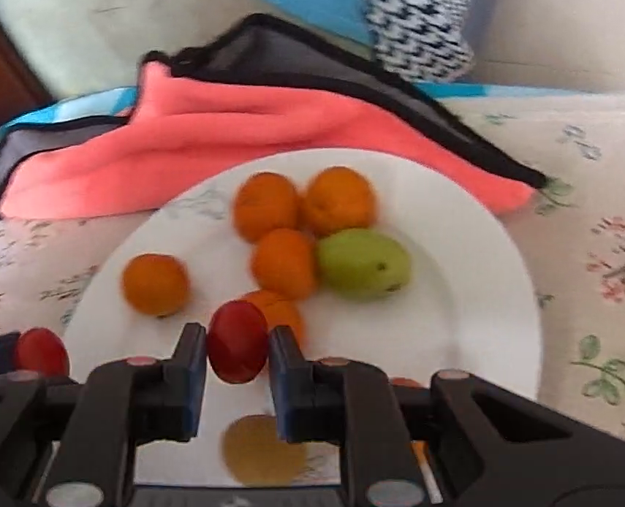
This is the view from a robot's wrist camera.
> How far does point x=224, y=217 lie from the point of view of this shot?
0.262 meters
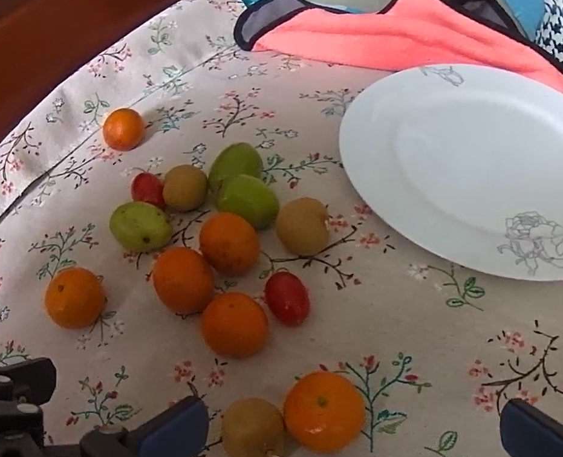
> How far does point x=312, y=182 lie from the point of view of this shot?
0.269 meters
